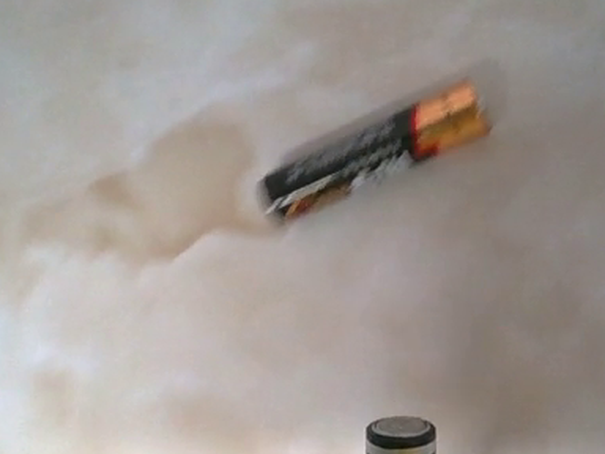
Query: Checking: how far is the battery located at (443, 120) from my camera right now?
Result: 106 mm
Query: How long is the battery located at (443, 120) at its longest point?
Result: 43 mm
